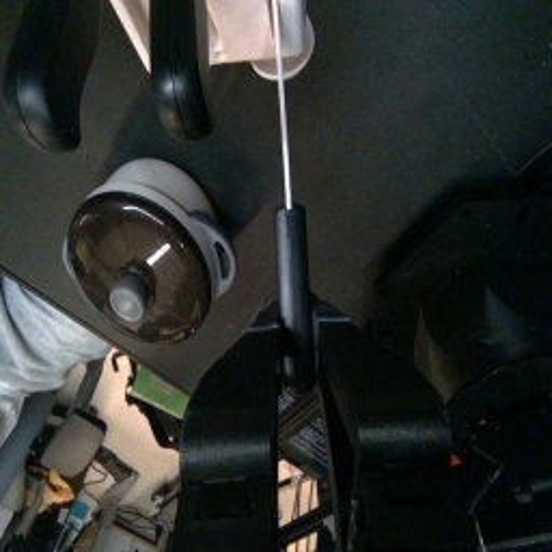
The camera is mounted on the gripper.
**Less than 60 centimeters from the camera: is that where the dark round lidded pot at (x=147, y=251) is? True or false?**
True.

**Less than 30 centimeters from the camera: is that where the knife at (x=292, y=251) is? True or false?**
True.

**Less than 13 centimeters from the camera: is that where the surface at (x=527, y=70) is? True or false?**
False.

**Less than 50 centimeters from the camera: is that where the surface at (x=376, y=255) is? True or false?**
True.

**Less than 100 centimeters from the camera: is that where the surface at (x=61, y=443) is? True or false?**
True.

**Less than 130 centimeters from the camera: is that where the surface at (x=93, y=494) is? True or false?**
False.

